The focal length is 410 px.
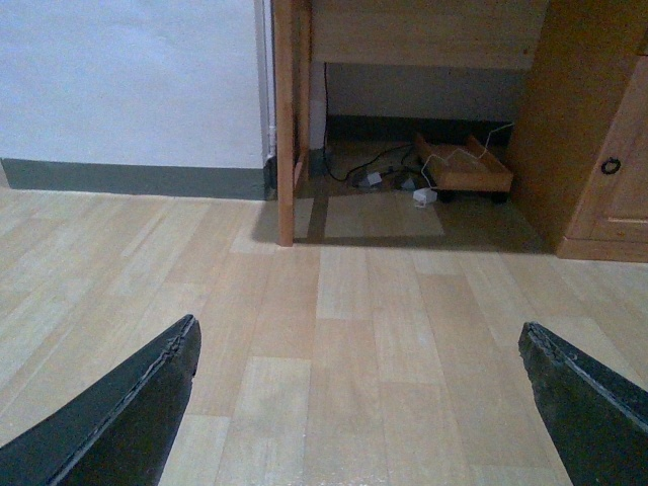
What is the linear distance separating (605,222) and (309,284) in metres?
0.81

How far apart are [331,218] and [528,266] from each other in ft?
1.92

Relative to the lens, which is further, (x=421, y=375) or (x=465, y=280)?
(x=465, y=280)

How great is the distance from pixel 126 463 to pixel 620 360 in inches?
38.60

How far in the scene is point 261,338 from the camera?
32.42 inches

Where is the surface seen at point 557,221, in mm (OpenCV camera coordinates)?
(675, -80, 1158)

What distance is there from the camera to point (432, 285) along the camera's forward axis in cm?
100.4

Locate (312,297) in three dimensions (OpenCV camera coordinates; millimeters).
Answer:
(-26, 112, 944)

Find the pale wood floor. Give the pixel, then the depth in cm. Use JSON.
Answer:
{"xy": [344, 294], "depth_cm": 95.9}

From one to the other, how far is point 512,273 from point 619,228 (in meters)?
0.32

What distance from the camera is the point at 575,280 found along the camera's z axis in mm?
1043

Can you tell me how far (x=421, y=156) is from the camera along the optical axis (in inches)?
63.52

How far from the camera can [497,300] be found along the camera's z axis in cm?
95.7

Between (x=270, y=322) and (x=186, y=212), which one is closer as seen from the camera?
(x=270, y=322)

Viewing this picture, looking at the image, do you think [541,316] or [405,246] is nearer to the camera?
[541,316]

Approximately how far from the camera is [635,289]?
3.351 feet

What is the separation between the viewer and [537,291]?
99.6 centimetres

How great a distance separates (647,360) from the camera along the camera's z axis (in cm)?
80.1
